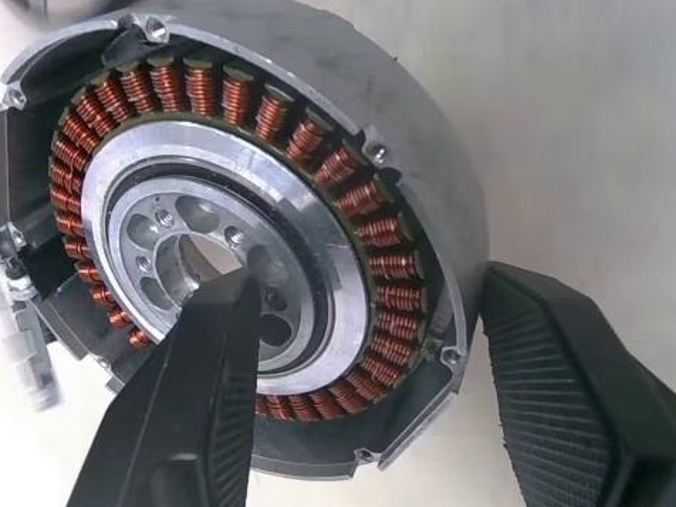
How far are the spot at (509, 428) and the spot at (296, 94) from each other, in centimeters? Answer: They're about 6.2 cm apart.
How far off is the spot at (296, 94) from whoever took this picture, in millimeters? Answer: Roughly 78 mm from the viewpoint.
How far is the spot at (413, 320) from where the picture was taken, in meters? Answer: Approximately 0.093 m.
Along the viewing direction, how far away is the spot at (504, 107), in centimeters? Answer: The depth is 12.8 cm.
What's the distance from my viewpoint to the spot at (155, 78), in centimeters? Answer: 8.4 cm or so.
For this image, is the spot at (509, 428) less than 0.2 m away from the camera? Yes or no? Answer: yes
